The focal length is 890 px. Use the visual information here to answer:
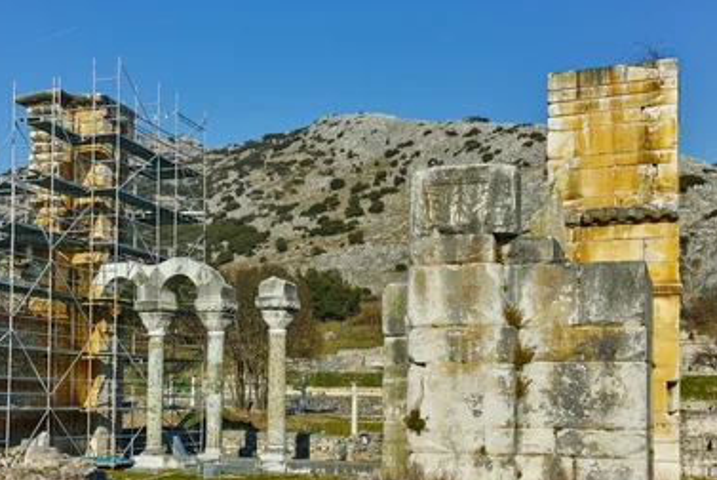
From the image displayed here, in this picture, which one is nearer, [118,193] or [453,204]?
[453,204]

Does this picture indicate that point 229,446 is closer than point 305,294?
Yes

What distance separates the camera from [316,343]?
139ft

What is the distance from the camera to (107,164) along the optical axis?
26.1 m

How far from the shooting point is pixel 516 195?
265 inches

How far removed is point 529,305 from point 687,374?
38509 mm

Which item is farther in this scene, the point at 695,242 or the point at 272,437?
the point at 695,242

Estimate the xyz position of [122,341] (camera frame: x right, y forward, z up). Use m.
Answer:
(-7.17, 26.82, -3.10)

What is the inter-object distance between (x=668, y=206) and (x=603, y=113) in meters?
1.27

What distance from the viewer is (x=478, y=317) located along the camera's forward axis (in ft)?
21.9

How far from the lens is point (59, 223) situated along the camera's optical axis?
25.7 meters

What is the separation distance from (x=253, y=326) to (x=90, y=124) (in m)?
13.6

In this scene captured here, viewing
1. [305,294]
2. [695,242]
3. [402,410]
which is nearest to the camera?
[402,410]

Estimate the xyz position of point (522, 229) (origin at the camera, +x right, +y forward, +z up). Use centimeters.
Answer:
(124, 681, 8)

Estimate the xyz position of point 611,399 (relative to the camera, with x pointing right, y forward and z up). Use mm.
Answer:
(1804, 6383, -1135)

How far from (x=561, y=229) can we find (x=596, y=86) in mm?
1777

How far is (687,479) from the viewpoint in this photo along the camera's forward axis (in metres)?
21.4

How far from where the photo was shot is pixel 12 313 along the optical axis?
72.7 feet

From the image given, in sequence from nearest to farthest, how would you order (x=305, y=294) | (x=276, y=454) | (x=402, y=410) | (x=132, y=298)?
(x=402, y=410)
(x=276, y=454)
(x=132, y=298)
(x=305, y=294)

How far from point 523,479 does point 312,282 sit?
52.2 m

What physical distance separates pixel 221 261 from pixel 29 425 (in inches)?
1845

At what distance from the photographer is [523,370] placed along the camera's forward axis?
6.59 m

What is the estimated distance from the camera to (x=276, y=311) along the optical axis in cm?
2287
